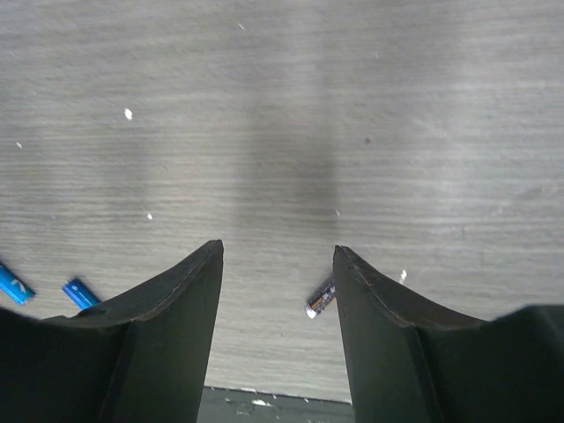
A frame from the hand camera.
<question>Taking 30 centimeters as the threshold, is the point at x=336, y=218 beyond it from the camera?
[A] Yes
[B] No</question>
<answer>B</answer>
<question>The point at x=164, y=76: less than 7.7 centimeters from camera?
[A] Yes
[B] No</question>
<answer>B</answer>
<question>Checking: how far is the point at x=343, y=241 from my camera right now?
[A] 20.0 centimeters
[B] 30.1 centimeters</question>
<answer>A</answer>
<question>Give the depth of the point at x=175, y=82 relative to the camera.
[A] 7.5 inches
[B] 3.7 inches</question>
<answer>A</answer>
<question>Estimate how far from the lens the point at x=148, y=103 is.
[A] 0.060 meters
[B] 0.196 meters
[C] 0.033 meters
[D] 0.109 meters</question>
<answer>B</answer>
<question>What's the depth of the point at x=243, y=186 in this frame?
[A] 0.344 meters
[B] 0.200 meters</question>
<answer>B</answer>
